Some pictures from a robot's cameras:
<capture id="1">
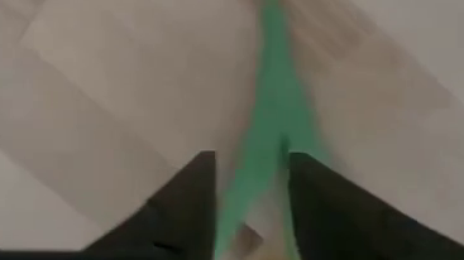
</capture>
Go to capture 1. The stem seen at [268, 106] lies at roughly 6 inches from the camera.
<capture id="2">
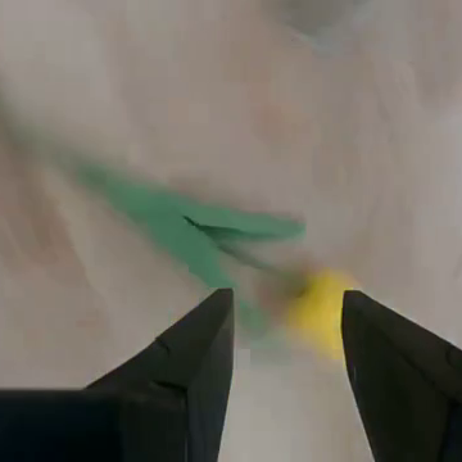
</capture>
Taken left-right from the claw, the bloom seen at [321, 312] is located 1 inch to the right.
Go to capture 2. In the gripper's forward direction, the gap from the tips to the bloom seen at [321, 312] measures 4 inches.
